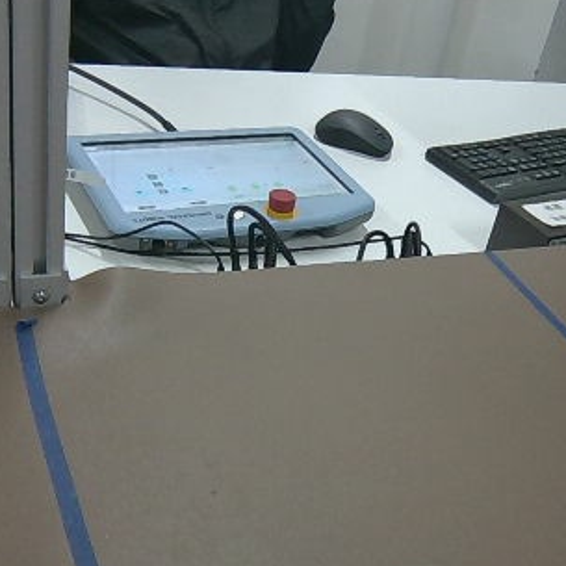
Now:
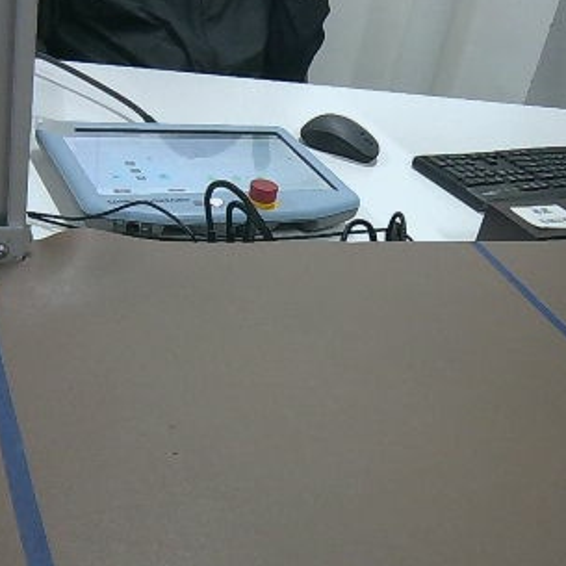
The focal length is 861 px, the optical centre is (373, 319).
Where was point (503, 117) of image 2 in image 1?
[515, 98]
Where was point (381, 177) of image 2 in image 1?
[395, 172]
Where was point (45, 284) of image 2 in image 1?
[84, 326]
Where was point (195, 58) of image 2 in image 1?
[208, 50]
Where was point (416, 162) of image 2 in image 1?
[429, 154]
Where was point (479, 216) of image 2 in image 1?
[493, 210]
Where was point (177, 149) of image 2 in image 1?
[196, 158]
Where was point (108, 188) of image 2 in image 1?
[133, 205]
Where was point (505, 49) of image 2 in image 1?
[517, 16]
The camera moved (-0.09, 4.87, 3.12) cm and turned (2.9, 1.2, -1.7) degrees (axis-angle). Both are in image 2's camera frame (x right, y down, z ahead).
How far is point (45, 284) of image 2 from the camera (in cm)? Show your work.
In image 1: (84, 326)
Lens distortion: small
Corrected for the turn = (84, 326) rotated by (-2.9, -1.2, 1.7) degrees = (63, 361)
Parallax in y = 361 − 284 = 77 px
Pixels from centre = 361 − 319 = 42 px
Depth = (focal length × move down − pixels from centre × move ahead) ÷ parallax = (861 × 4.87 − 42 × 3.12) ÷ 77 = (4193.07 − 131.04) ÷ 77 = 4062.03 ÷ 77 = 52.8 cm
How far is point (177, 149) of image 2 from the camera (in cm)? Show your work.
In image 1: (196, 158)
Lens distortion: small
Corrected for the turn = (196, 158) rotated by (-2.9, -1.2, 1.7) degrees = (183, 197)
Parallax in y = 197 − 149 = 48 px
Pixels from centre = 197 − 319 = -122 px
Depth = (focal length × move down − pixels from centre × move ahead) ÷ parallax = (861 × 4.87 − (-122) × 3.12) ÷ 48 = (4193.07 − (-380.64)) ÷ 48 = 4573.71 ÷ 48 = 95.3 cm
